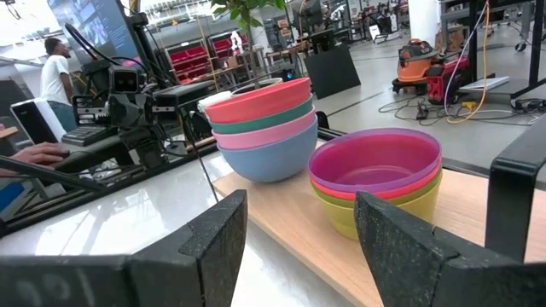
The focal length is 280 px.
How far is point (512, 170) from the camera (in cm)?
7.8
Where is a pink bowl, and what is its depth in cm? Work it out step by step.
Pixel: (254, 139)
Opposite edges: (217, 143), (314, 120)
Span in the image = sqrt((314 - 217)**2 + (143 - 120)**2) = 100 px
Real span ~ 13.1 cm
Distance from the camera = focal length * real span / span in the image = 280 * 13.1 / 100 = 36.7 cm
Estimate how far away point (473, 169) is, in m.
1.82
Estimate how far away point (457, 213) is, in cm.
24.7
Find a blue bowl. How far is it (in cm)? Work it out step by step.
Pixel: (268, 163)
Opposite edges: (233, 168), (316, 144)
Span in the image = sqrt((316 - 233)**2 + (168 - 144)**2) = 86 px
Real span ~ 11.8 cm
Distance from the camera = focal length * real span / span in the image = 280 * 11.8 / 86 = 38.4 cm
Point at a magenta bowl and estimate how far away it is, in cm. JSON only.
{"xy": [374, 160], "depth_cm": 30.8}
